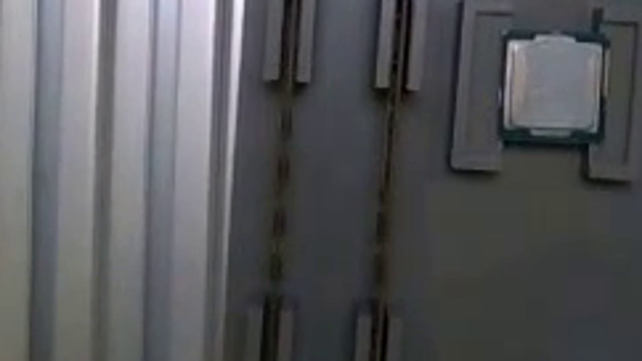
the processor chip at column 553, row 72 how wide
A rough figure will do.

3 cm.

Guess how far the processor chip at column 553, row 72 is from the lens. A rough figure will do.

35 cm.

